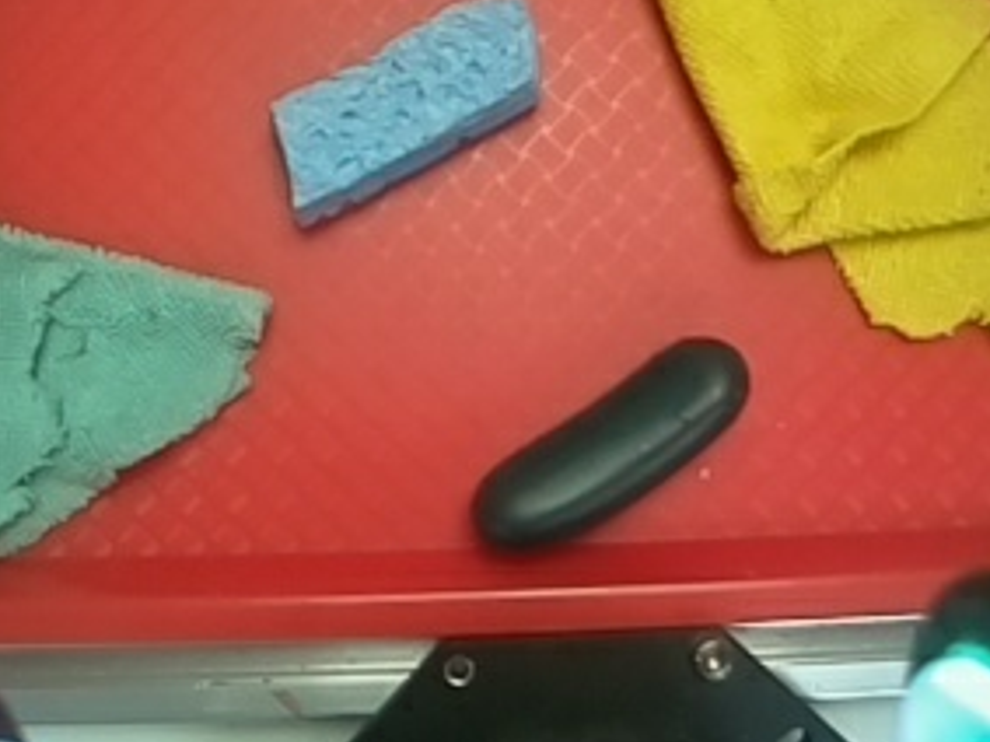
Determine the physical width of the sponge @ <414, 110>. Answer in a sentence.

The sponge @ <414, 110> is roughly 2.9 cm across.

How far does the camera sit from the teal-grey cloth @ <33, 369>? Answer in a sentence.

The depth at the teal-grey cloth @ <33, 369> is 27.2 cm.

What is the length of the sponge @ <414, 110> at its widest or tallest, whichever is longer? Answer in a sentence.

Lengthwise, the sponge @ <414, 110> comes in at around 6.5 cm.

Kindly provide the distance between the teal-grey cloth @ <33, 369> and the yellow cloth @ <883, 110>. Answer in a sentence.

From the teal-grey cloth @ <33, 369> to the yellow cloth @ <883, 110> it is 21.0 cm.

